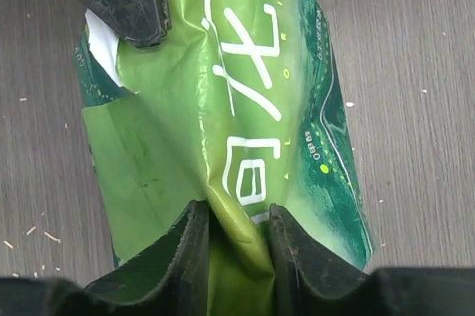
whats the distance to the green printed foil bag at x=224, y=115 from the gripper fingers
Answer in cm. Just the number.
4.5

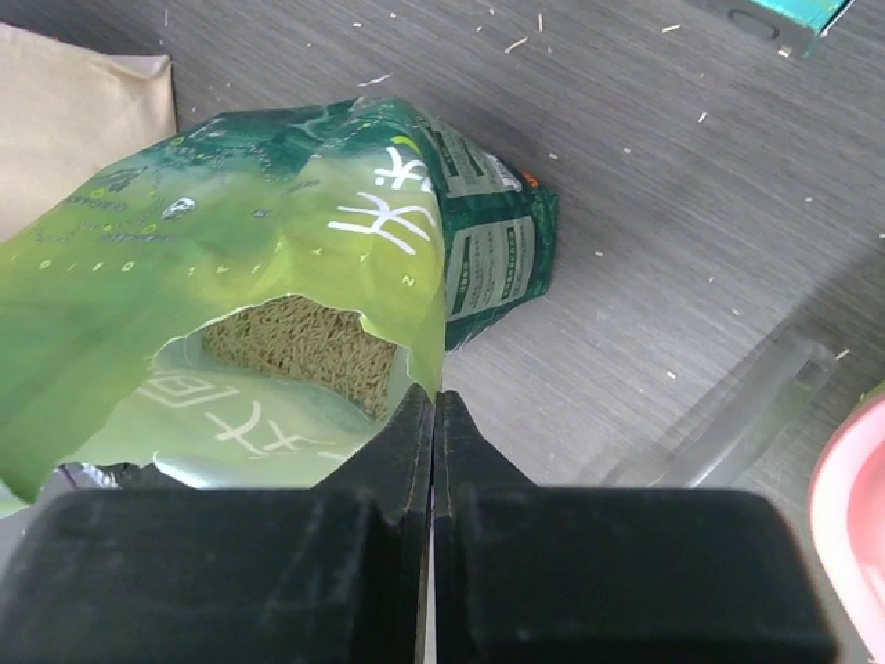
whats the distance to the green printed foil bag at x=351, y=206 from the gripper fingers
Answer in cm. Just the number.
6.6

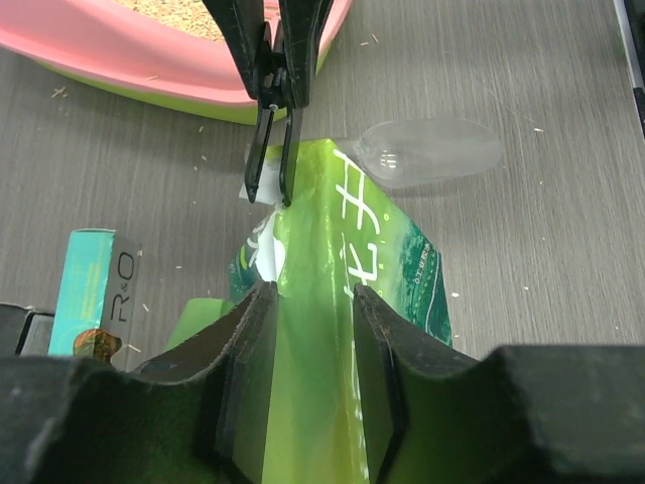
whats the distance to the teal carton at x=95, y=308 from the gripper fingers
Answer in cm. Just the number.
25.2

